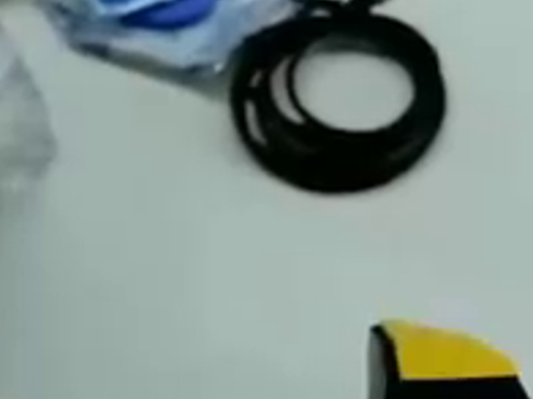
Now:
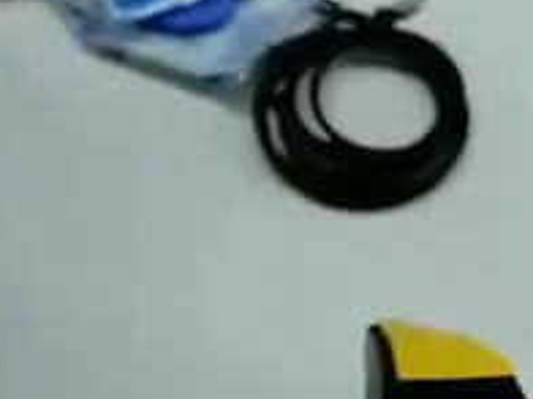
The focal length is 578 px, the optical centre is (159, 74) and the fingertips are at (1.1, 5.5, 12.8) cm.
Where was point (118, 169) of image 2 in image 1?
[101, 161]
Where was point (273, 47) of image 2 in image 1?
[249, 37]
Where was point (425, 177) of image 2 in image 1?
[402, 158]
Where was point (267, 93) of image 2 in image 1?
[245, 83]
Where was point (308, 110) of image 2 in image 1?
[284, 97]
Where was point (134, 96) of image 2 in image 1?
[120, 91]
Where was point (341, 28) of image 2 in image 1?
[316, 15]
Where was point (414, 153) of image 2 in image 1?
[391, 133]
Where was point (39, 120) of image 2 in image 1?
[27, 117]
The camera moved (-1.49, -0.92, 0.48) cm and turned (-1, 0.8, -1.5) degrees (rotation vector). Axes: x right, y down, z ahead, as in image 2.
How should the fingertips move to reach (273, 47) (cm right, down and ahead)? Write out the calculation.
Same point in image 1: (249, 37)
Lens distortion: small
Without the rotation = (249, 37) rotated by (1, -0.8, 1.5) degrees = (242, 29)
Parallax in x = 242 - 273 = -31 px
Pixels from centre = 242 - 159 = 83 px
Depth = (focal length * move right - pixels from centre * move ahead) / parallax = (578 * (-1.49) - 83 * 0.48) / (-31) = (-861.22 - 39.84) / (-31) = -901.06 / (-31) = 29.1 cm
Right of the camera = (x - centre x) * depth / focal length = (273 - 159) * 29.1 / 578 = 5.7 cm
Down from the camera = (y - centre y) * depth / focal length = (47 - 74) * 29.1 / 578 = -1.4 cm
From the fingertips = (right, down, depth) - fingertips = (5.7, -1.4, 29.1) - (1.1, 5.5, 12.8) = (4.6, -6.9, 16.3) cm
Would closing now pinch that exact spot? no
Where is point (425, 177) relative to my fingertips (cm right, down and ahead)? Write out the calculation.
Same point in image 1: (402, 158)
Lens distortion: too large to triangulate
Depth ≈ 22.6 cm
Right of the camera ≈ 11.4 cm
Down from the camera ≈ 4.4 cm
From the fingertips = (right, down, depth) - fingertips = (11.4, 4.4, 22.6) - (1.1, 5.5, 12.8) = (10.3, -1.1, 9.8) cm
Would closing now pinch that exact spot? no
